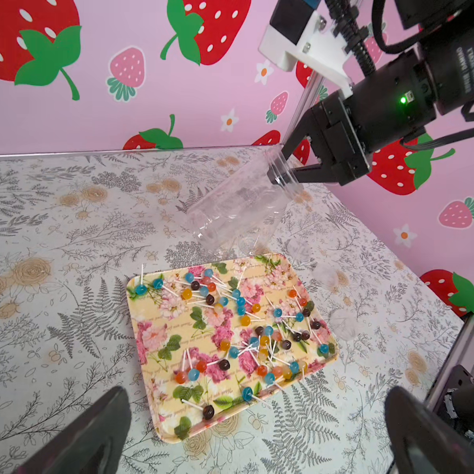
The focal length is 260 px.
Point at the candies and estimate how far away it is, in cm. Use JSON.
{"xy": [260, 340], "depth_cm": 39.9}
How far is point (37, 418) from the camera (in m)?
0.268
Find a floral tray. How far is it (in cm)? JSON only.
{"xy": [161, 409], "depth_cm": 30.6}
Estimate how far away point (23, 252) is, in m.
0.364
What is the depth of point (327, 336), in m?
0.449
